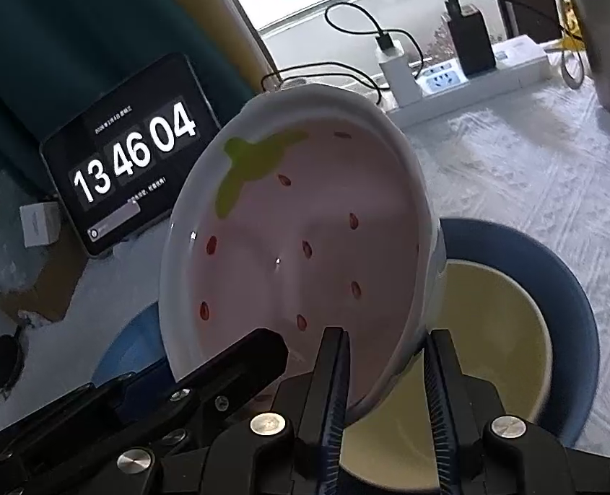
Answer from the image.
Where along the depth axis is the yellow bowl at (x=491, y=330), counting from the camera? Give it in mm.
around 198 millimetres
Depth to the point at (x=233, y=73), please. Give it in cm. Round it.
around 52 centimetres
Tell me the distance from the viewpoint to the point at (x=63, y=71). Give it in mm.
around 504 millimetres
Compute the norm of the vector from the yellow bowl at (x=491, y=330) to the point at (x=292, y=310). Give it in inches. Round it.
around 4 inches
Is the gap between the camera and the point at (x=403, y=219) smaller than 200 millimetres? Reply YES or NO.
YES
